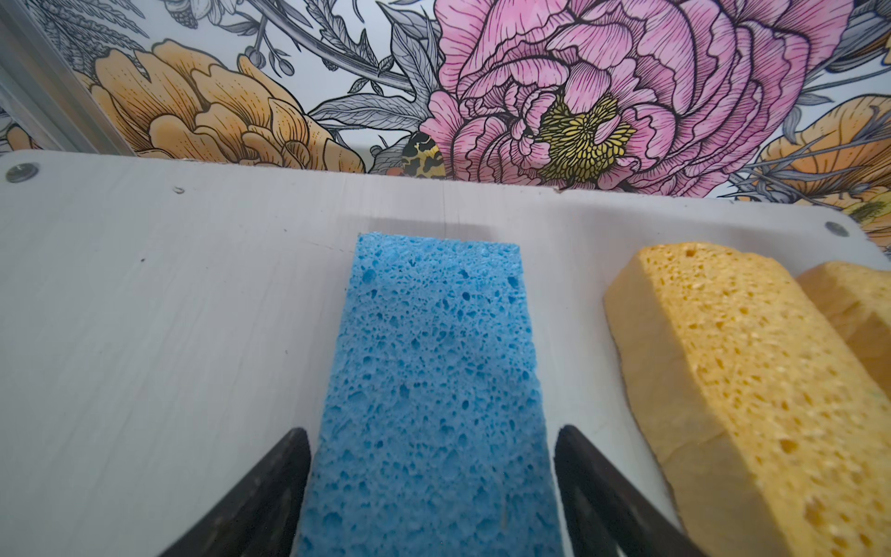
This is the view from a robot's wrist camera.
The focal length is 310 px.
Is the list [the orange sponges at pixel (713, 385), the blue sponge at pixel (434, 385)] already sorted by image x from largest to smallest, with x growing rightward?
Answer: yes
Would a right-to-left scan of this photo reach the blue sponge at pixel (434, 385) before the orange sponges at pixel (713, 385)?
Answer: no
